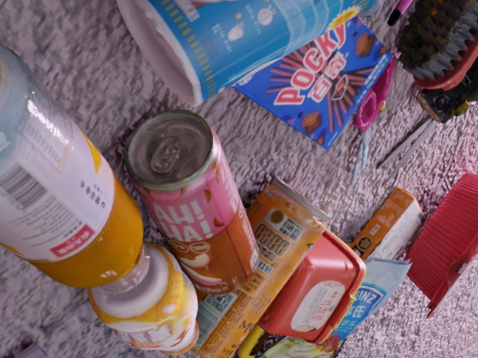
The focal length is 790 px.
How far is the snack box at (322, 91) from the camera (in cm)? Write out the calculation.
Edge pixels: (360, 18), (287, 124)
Real span: about 8.6 cm
Span in the image = sqrt((360 - 287)^2 + (124 - 18)^2) = 129 px
Depth = focal length * real span / span in the image = 790 * 8.6 / 129 = 52.7 cm
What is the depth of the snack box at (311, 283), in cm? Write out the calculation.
Edge pixels: (339, 238), (269, 333)
Real span: about 10.2 cm
Span in the image = sqrt((339 - 269)^2 + (333 - 238)^2) = 118 px
Depth = focal length * real span / span in the image = 790 * 10.2 / 118 = 68.3 cm
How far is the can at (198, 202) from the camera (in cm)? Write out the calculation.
Edge pixels: (149, 115), (245, 283)
Real span: about 12.6 cm
Span in the image = sqrt((245 - 149)^2 + (283 - 115)^2) = 193 px
Depth = focal length * real span / span in the image = 790 * 12.6 / 193 = 51.6 cm
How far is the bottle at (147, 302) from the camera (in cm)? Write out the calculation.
Edge pixels: (88, 289), (196, 340)
Real span: about 8.1 cm
Span in the image = sqrt((196 - 88)^2 + (340 - 289)^2) = 119 px
Depth = focal length * real span / span in the image = 790 * 8.1 / 119 = 53.8 cm
